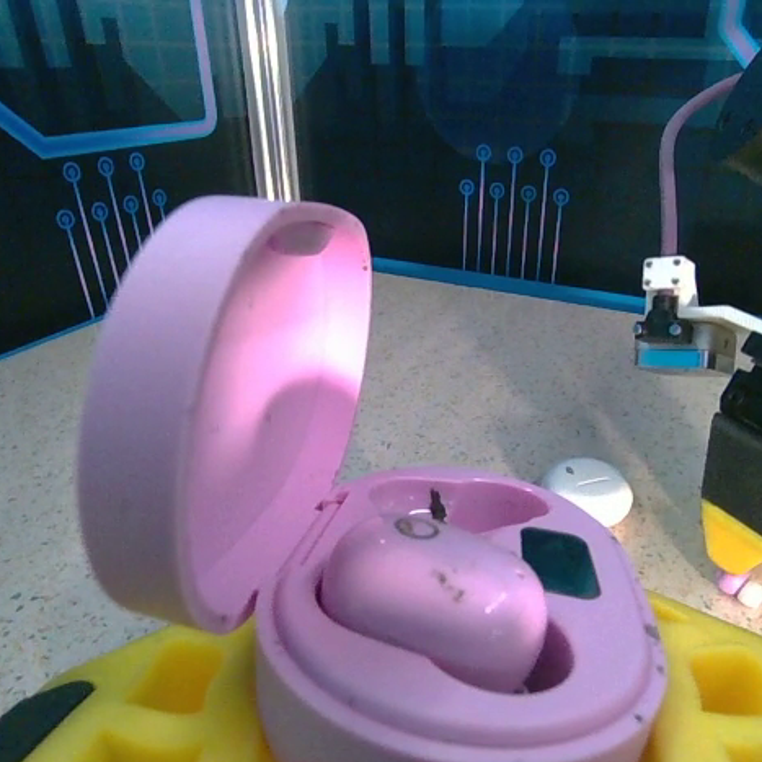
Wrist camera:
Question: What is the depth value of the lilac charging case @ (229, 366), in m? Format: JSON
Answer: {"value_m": 0.07}

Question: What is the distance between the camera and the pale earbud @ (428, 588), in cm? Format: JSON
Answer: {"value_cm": 5}

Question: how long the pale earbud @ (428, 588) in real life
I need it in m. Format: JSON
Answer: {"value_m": 0.02}

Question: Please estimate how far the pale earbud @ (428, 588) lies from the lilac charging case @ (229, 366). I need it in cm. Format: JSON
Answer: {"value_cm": 3}

